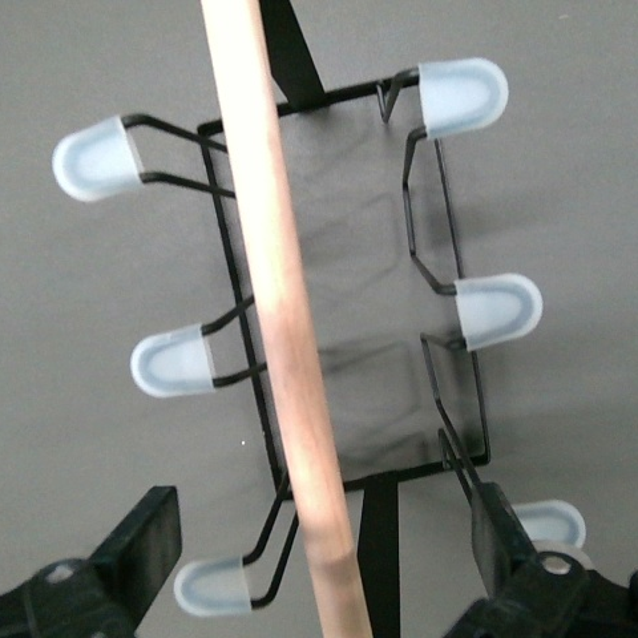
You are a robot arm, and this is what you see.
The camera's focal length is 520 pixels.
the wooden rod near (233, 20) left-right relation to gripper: Left.
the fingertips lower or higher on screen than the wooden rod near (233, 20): Lower.
